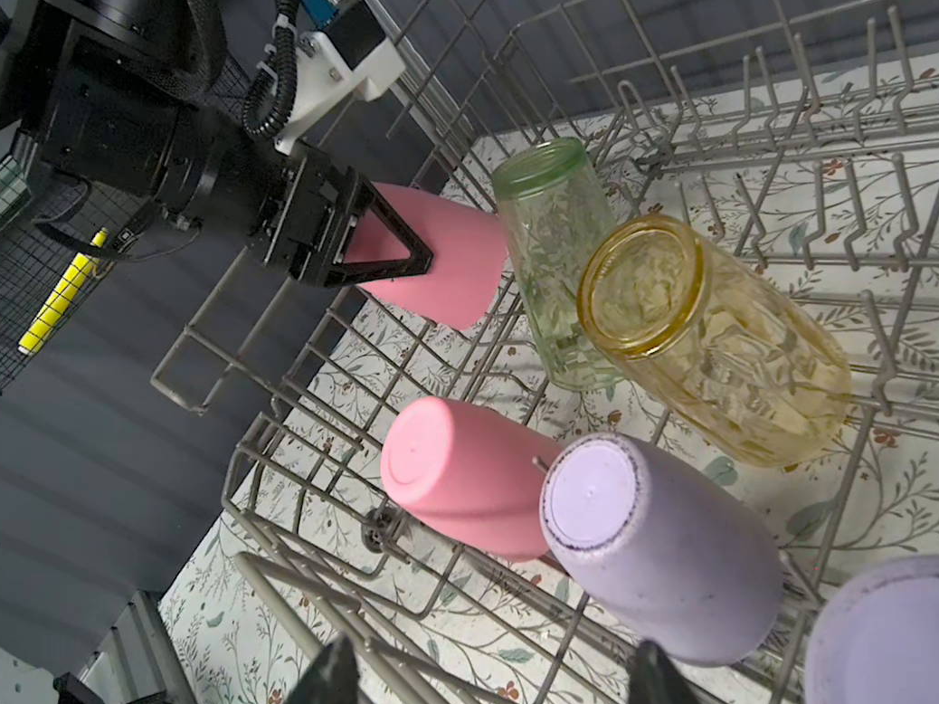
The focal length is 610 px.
Query: In 'from the camera, the pink opaque plastic tumbler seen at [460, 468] is on the ___ of the lilac cup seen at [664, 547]', which option is incorrect, left or right? Answer in JSON.
Result: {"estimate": "right"}
Query: Suppose the pink opaque plastic tumbler gets towed away from the lilac cup. Which side of the pink opaque plastic tumbler is at the front, right or left? Answer in JSON.
Result: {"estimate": "left"}
